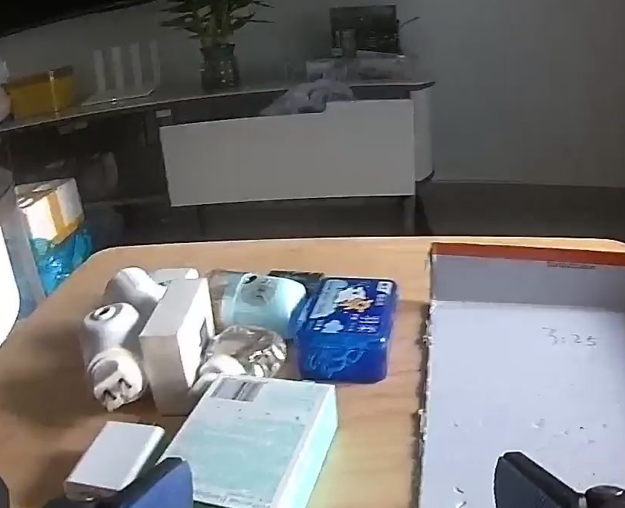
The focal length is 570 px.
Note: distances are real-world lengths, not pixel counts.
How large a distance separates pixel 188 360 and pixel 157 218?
1524 millimetres

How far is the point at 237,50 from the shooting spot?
63.14 inches

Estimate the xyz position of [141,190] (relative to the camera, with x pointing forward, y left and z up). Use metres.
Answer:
(1.558, 0.480, 0.186)

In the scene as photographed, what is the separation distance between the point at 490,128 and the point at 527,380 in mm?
1441

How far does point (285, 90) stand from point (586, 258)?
1.055 m

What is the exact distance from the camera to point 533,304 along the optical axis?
0.410m

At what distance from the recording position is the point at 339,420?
31.5 cm

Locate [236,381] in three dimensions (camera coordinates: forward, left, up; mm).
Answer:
(307, 42, -69)

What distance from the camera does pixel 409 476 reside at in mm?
269

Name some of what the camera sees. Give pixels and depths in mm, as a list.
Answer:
- orange-edged box lid (568, 388): 316 mm
- green box (256, 457): 250 mm

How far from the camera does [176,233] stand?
1656mm

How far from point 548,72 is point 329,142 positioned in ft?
2.487

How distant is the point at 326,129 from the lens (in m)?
1.255

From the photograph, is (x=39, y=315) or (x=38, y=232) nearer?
(x=39, y=315)

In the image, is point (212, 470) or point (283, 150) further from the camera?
point (283, 150)

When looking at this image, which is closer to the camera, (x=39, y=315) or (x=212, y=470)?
(x=212, y=470)

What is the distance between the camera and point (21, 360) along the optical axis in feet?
1.323

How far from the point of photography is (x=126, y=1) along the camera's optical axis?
1521 mm
